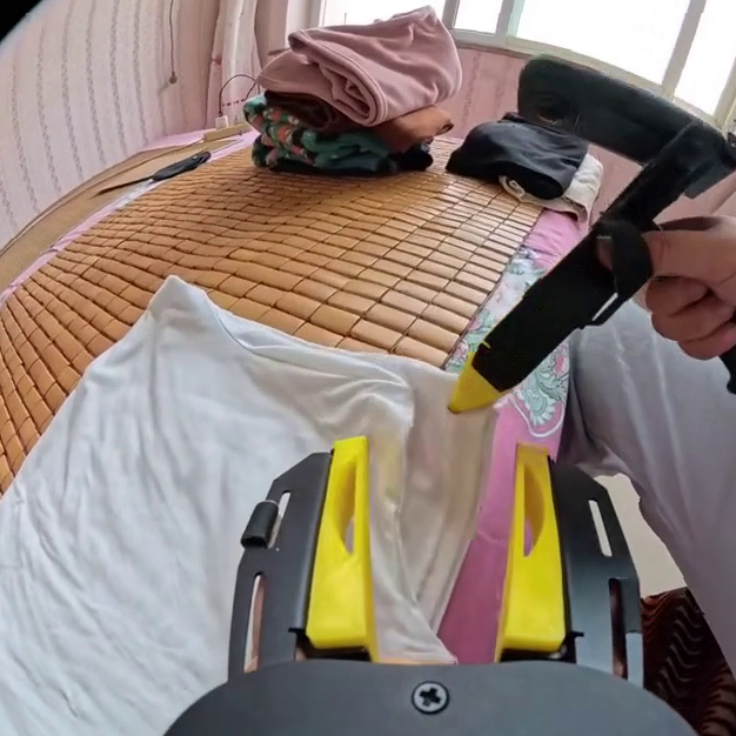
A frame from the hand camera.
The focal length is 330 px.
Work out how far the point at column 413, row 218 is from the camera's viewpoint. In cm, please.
Around 46.2 cm.
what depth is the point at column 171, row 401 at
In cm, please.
Approximately 24.5 cm.
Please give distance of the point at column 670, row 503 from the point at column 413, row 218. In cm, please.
46.3 cm
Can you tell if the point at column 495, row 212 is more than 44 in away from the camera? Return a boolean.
False
